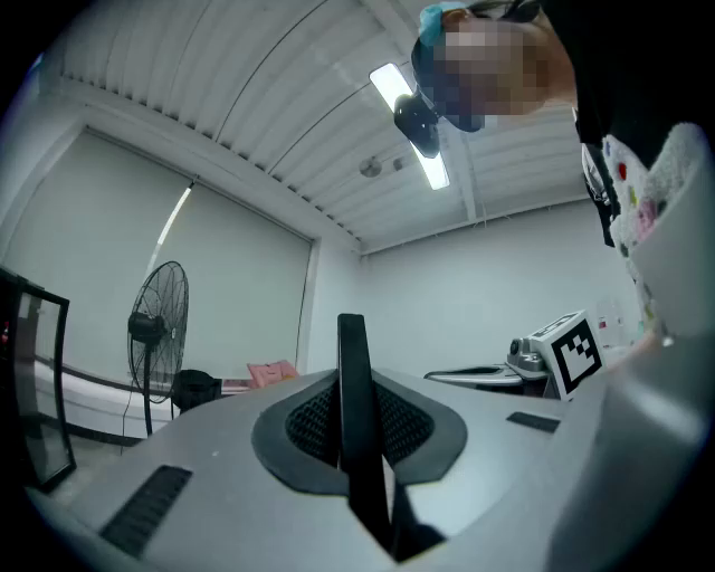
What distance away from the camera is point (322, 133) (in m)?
1.303

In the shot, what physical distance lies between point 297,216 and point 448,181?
1.818 meters

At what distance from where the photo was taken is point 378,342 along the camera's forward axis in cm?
252.3

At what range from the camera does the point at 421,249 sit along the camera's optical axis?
2576 millimetres

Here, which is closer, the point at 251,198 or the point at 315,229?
the point at 251,198

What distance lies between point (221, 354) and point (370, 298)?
7.309 ft

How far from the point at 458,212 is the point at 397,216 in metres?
0.935

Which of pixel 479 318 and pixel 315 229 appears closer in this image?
pixel 479 318

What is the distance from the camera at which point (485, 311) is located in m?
1.809

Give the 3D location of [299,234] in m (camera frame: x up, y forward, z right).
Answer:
(0.774, 2.364, -0.795)

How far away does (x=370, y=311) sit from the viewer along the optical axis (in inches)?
109.09

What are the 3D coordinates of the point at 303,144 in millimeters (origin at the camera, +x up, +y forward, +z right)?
(1480, 1411, -526)

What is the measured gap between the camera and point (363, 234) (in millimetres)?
2888

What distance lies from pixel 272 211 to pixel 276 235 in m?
0.313

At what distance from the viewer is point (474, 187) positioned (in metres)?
1.669

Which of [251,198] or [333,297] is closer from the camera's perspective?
[251,198]

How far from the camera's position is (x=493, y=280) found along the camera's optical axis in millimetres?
1837

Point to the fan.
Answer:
(158, 324)
